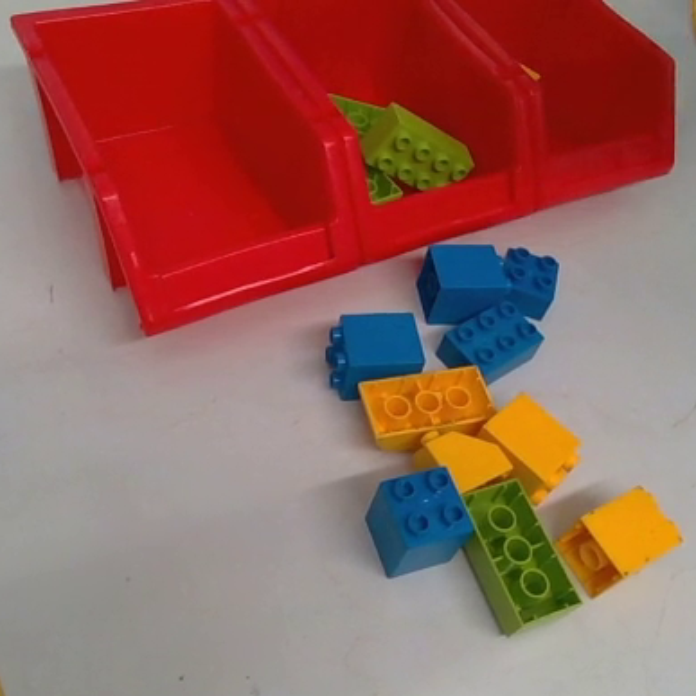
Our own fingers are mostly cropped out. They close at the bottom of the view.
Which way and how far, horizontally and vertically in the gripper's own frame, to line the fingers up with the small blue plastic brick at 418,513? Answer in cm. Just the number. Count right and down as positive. +2.7, +8.5
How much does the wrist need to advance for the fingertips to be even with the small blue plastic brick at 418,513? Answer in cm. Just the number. 17.9
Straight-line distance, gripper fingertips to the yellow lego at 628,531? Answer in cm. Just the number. 25.4
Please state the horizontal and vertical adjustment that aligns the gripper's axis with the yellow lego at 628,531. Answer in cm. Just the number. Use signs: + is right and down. +12.4, +10.4
